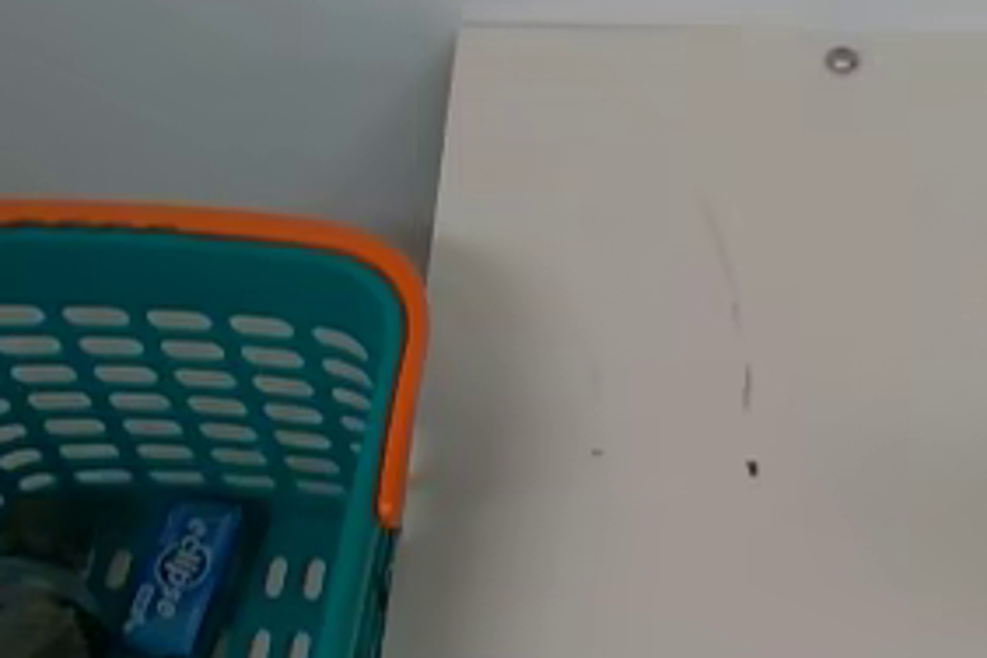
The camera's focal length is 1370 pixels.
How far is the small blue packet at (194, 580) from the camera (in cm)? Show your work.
True size ~ 4.2 cm
Edge pixels: (139, 561), (225, 592)
Size in the image = sqrt((225 - 139)**2 + (592 - 561)**2) = 91 px
Depth = focal length * true size / size in the image = 1370 * 4.2 / 91 = 63.2 cm
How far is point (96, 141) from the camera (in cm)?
67.1
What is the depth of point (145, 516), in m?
0.634
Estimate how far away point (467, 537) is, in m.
0.494
